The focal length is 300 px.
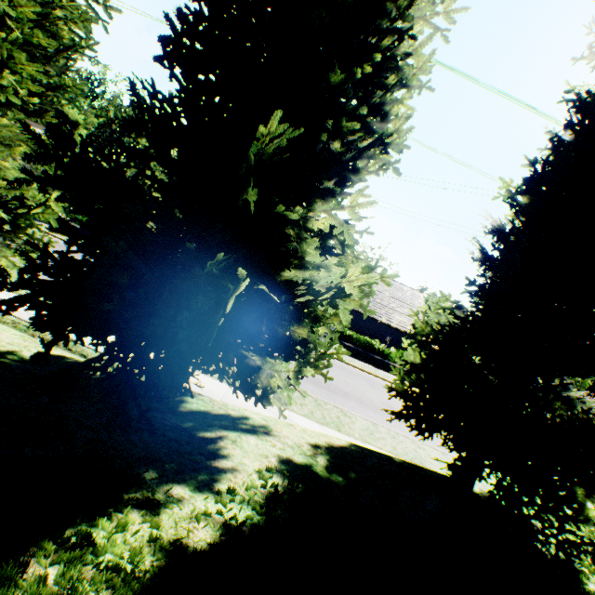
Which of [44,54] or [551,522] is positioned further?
[44,54]

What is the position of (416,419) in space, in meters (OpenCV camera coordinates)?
(2.10, 2.17, 5.27)

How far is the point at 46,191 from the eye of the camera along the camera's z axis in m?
3.27

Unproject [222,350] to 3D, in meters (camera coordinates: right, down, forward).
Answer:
(-1.01, 0.71, 4.02)

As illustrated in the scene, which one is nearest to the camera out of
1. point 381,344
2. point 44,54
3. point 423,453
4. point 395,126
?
point 395,126

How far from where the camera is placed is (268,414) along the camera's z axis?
7418 millimetres

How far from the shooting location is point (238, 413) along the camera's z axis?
207 inches

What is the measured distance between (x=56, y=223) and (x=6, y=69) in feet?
7.69

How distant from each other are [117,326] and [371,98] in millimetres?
5058

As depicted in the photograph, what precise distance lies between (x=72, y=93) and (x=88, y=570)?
24.0 feet

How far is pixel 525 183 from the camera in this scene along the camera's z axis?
523cm

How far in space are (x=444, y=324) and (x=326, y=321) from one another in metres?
2.46

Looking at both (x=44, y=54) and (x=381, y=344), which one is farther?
(x=381, y=344)

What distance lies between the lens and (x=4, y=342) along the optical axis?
213 inches

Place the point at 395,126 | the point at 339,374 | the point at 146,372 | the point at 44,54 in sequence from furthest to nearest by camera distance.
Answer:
the point at 339,374 > the point at 44,54 > the point at 395,126 > the point at 146,372

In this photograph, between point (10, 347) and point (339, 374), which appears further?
point (339, 374)

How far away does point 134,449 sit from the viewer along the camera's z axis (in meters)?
3.38

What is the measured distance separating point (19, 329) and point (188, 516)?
6.40 meters

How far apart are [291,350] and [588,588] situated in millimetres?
4996

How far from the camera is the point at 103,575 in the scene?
1974 millimetres

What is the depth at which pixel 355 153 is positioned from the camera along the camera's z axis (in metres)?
4.66

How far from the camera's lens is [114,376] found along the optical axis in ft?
11.3

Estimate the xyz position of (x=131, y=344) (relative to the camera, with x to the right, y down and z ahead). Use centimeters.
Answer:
(-233, 66, 417)
